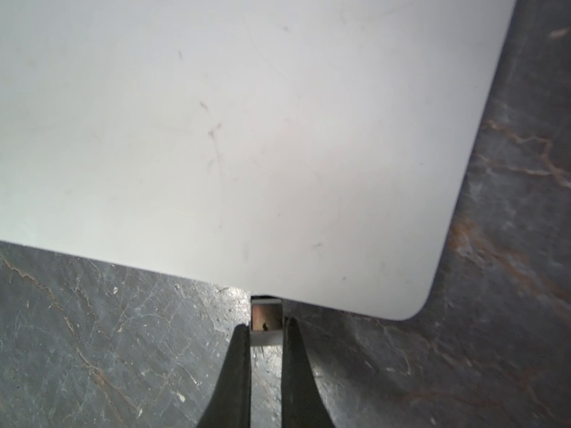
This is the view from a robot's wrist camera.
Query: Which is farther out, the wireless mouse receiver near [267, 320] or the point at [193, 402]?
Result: The point at [193, 402]
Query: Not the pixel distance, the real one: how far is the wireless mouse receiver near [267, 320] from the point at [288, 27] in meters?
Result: Around 0.101 m
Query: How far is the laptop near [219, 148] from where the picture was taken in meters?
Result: Around 0.082 m
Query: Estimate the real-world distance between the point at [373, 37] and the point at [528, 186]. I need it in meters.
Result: Around 0.069 m
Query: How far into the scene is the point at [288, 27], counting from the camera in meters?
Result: Around 0.079 m
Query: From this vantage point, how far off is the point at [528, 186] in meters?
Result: Around 0.087 m
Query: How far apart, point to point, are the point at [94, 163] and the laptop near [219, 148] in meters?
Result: Around 0.049 m
